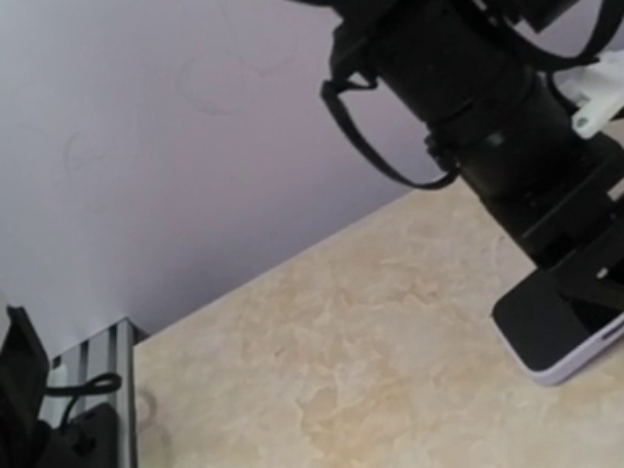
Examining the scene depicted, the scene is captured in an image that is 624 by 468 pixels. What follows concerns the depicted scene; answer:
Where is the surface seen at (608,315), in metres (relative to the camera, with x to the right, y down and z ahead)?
(0.157, 0.043, 0.424)

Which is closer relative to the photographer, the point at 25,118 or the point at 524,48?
the point at 524,48

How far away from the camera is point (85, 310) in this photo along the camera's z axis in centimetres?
71.4

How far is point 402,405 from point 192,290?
299 mm

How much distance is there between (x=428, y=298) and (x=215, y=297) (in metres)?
0.250

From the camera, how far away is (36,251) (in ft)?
2.236

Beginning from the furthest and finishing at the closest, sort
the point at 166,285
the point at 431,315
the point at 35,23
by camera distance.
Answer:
the point at 166,285, the point at 35,23, the point at 431,315

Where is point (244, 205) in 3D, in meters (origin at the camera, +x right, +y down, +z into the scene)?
(-0.056, -0.024, 0.701)

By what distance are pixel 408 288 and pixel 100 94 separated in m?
0.281

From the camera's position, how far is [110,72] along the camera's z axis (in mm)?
631

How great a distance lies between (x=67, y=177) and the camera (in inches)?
25.97

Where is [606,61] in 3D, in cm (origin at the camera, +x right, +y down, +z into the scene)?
(14.6, -8.7, 39.7)

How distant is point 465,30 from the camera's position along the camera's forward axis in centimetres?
35.5

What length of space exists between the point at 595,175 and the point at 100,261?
0.453 metres

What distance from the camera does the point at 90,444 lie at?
0.575 m

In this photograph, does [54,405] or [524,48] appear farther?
[54,405]

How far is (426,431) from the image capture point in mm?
449

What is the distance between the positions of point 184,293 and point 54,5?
0.266m

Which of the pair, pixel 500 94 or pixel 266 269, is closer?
pixel 500 94

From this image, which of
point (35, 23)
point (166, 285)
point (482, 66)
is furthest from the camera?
point (166, 285)

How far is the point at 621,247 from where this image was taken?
0.370 meters

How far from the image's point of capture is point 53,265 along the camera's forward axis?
0.691 meters

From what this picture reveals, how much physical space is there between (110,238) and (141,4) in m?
0.195
